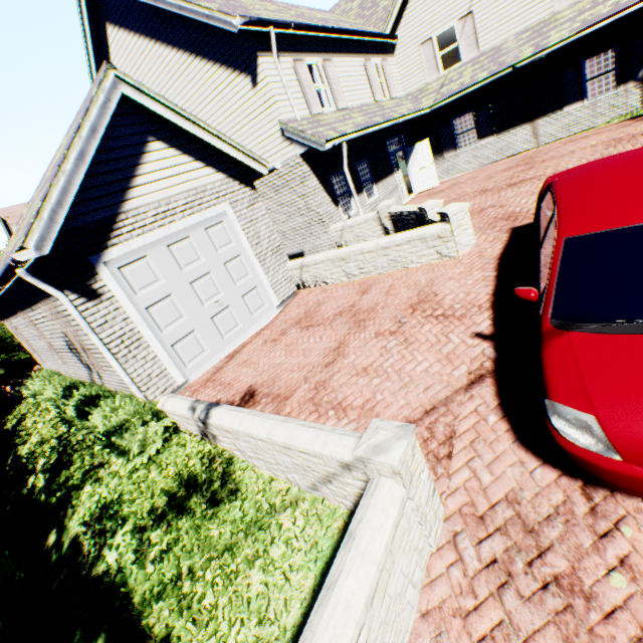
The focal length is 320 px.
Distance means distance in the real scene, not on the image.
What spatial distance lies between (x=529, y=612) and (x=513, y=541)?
0.51 metres

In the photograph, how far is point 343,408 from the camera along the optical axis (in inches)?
197

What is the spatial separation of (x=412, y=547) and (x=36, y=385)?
12.7 metres

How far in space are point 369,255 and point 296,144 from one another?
4.88m

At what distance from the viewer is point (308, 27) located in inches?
403

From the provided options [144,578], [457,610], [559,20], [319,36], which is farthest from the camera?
[559,20]

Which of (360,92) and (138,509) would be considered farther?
(360,92)

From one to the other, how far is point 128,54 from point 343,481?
1576 cm

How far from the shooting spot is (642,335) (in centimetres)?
275

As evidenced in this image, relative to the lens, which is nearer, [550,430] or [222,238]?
[550,430]

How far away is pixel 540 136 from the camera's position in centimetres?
1441

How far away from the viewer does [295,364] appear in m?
6.52

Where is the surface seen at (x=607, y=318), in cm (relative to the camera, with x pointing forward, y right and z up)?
(299, 266, 2)

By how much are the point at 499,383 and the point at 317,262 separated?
5.70 metres

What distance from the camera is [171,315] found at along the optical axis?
22.8 ft

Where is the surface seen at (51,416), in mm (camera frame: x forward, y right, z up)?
(10375, -8705, -3064)

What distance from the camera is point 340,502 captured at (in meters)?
3.99

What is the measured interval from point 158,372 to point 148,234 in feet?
9.32

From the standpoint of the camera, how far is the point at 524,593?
2695 millimetres

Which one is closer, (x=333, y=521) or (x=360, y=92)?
(x=333, y=521)

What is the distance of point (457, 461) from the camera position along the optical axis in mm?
3764

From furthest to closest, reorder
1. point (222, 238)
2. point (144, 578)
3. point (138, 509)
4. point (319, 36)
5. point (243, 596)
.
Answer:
1. point (319, 36)
2. point (222, 238)
3. point (138, 509)
4. point (144, 578)
5. point (243, 596)

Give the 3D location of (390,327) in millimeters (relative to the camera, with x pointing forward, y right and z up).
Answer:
(5914, 1266, -102)
